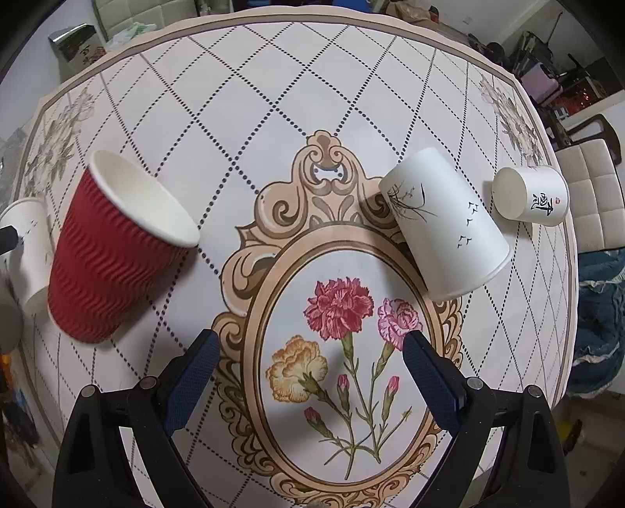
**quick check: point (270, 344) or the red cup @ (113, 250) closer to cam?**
The red cup @ (113, 250) is closest.

